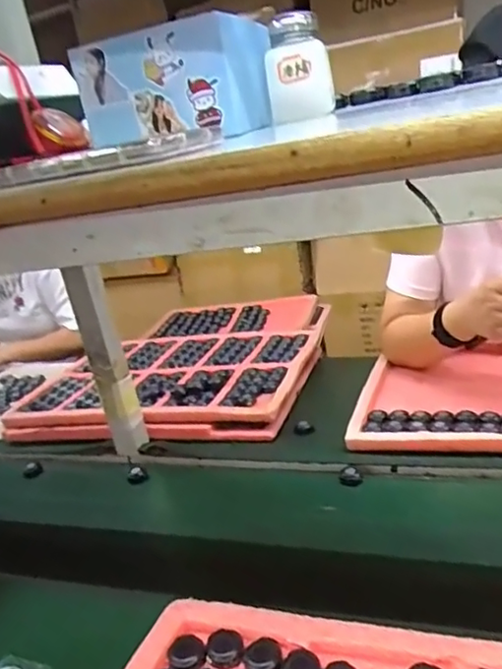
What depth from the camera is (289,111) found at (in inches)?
20.29

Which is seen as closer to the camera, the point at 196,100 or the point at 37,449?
the point at 196,100

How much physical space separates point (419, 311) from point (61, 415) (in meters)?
0.667

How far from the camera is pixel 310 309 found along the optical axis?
180.3 centimetres

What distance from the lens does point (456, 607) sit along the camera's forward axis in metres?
0.714

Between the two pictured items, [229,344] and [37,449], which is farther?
[229,344]

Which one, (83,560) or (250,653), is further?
(83,560)

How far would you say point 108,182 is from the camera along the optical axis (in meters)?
0.313

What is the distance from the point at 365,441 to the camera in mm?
842

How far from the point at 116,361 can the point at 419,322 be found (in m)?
0.510

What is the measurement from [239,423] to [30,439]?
0.410m

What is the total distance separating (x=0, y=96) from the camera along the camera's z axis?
1.739ft

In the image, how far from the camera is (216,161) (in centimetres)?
29.0

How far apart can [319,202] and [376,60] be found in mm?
2158

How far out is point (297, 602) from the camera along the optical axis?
690 millimetres

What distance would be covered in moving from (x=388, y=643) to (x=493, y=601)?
333 millimetres

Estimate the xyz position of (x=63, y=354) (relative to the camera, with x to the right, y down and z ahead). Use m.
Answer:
(-0.527, 0.057, 1.718)

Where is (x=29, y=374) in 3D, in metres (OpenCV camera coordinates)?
(-0.527, 0.095, 1.451)

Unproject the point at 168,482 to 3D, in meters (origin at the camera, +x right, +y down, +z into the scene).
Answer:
(-0.130, 0.235, 0.963)

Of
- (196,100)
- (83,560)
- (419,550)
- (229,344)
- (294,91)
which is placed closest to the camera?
(196,100)

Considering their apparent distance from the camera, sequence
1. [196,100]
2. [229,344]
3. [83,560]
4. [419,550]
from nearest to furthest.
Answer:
[196,100] → [419,550] → [83,560] → [229,344]

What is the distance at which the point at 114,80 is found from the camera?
0.456 meters

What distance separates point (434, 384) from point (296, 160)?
2.667 feet
